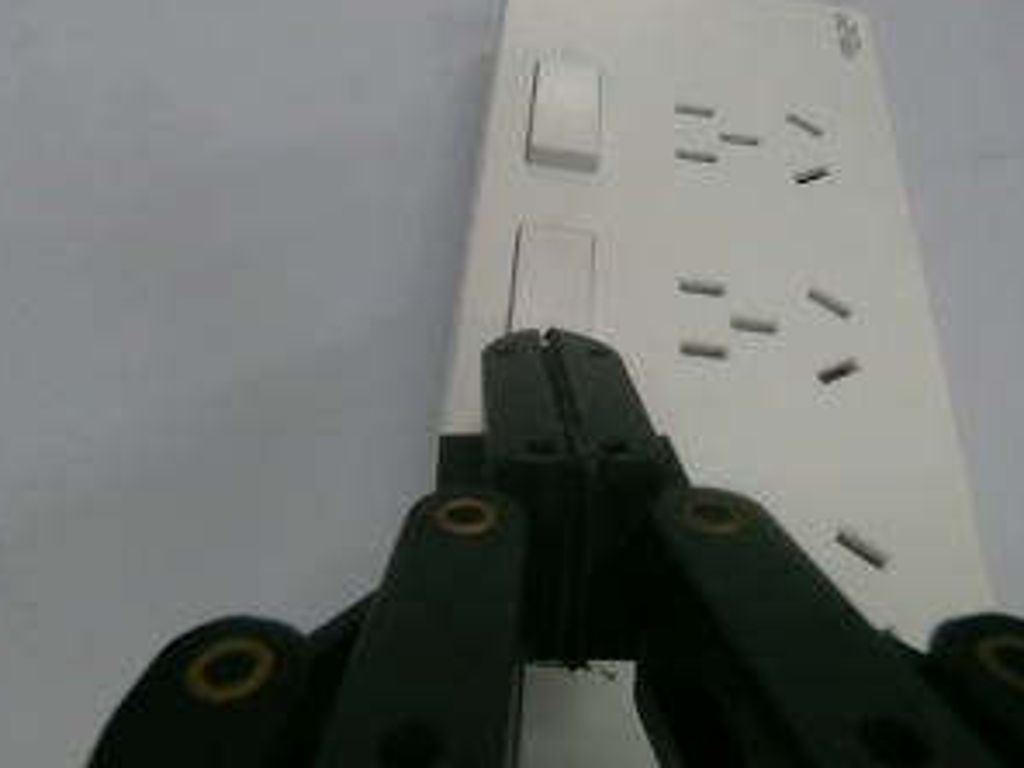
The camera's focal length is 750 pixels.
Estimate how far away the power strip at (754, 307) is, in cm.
13.4
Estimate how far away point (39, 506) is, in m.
0.131
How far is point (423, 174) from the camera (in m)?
0.173
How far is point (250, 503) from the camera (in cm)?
13.4
